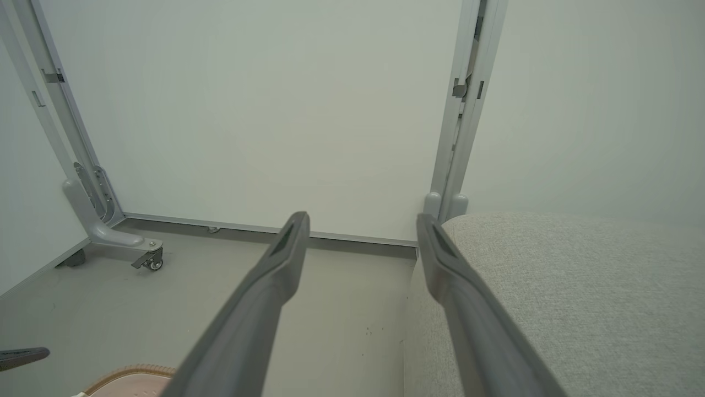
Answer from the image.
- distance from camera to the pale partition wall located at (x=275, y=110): 629mm
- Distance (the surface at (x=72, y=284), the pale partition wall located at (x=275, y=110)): 709mm
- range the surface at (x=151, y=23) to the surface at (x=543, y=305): 843mm
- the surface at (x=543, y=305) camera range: 238mm
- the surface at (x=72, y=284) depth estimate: 679mm
